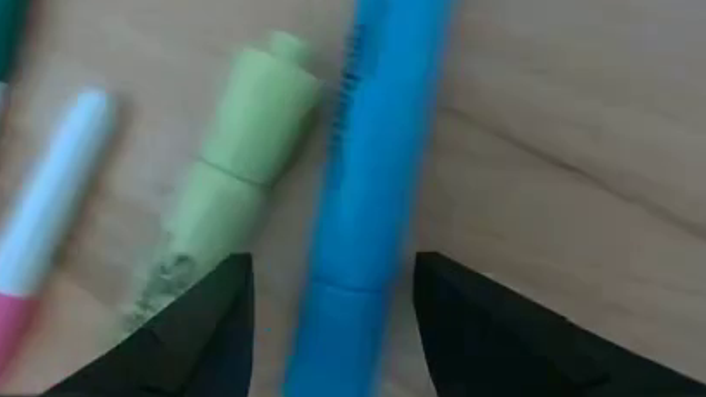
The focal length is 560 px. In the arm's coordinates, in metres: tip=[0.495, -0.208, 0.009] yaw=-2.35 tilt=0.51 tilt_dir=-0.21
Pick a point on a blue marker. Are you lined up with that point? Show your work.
Blue marker: at (384, 118)
Going straight down, the gripper lands at: (328, 271)
Offset right in the image ~ 0.011 m
Offset up in the image ~ 0.030 m
Image right, in the arm's axes = (cos(yaw), sin(yaw)) = (cos(-2.35), sin(-2.35)) = (-0.703, -0.711)
Image up, in the arm's axes = (-sin(yaw), cos(yaw)) = (0.711, -0.703)
Move = offset right * image right + offset up * image up = 0.011 * (-0.703, -0.711) + 0.030 * (0.711, -0.703) = (0.014, -0.029) m
Target = tip + move = (0.495, -0.208) + (0.014, -0.029) = (0.509, -0.237) m
Length of the move = sqrt(0.014**2 + (-0.029)**2) = 0.032 m
Lined up (within 0.02 m)? 0.032 >= 0.02, so no
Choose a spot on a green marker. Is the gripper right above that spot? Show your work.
Green marker: at (221, 187)
Going straight down, the gripper lands at: (328, 271)
Offset right in the image ~ -0.025 m
Offset up in the image ~ 0.017 m
Image right, in the arm's axes = (cos(yaw), sin(yaw)) = (cos(-2.35), sin(-2.35)) = (-0.703, -0.711)
Image up, in the arm's axes = (-sin(yaw), cos(yaw)) = (0.711, -0.703)
Move = offset right * image right + offset up * image up = -0.025 * (-0.703, -0.711) + 0.017 * (0.711, -0.703) = (0.030, 0.006) m
Target = tip + move = (0.495, -0.208) + (0.030, 0.006) = (0.525, -0.202) m
Length of the move = sqrt(0.030**2 + 0.006**2) = 0.031 m
Lined up (within 0.02 m)? 0.031 >= 0.02, so no
